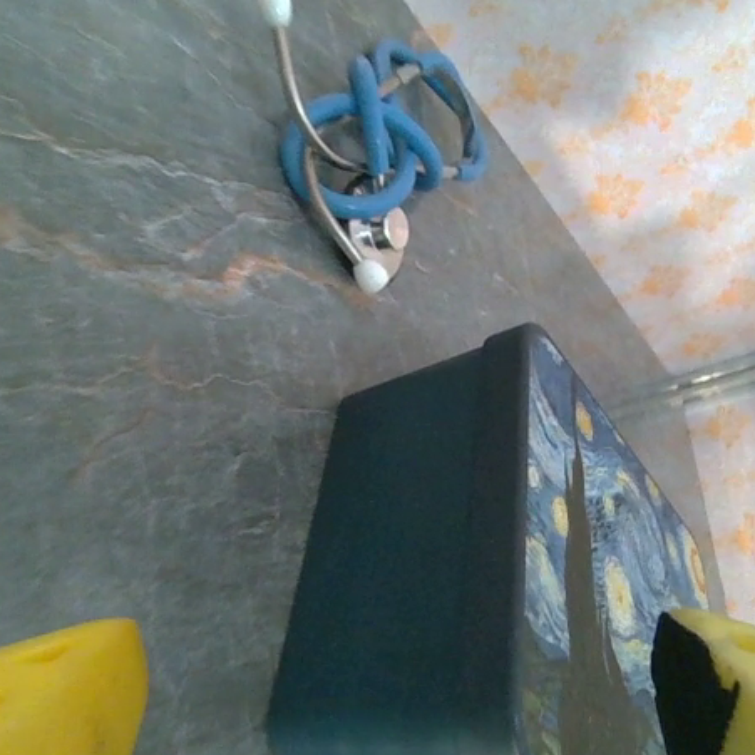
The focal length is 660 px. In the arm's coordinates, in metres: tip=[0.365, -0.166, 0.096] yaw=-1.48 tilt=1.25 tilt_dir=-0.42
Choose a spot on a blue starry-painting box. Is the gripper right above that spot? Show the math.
Blue starry-painting box: at (498, 556)
Where the gripper would land: (74, 687)
Offset right in the picture ≈ 0.053 m
Offset up in the picture ≈ 0.027 m
Picture right, in the arm's axes = (cos(yaw), sin(yaw)) = (cos(-1.48), sin(-1.48)) = (0.091, -0.996)
Picture up, in the arm's axes = (-sin(yaw), cos(yaw)) = (0.996, 0.091)
Move = offset right × picture right + offset up × picture up = 0.053 × (0.091, -0.996) + 0.027 × (0.996, 0.091) = (0.032, -0.050) m
Goal = tip + move = (0.365, -0.166) + (0.032, -0.050) = (0.397, -0.216) m
Length of the move = √(0.032² + (-0.050)²) = 0.059 m
Lined up (within 0.02 m)? 0.059 ≥ 0.02, so no
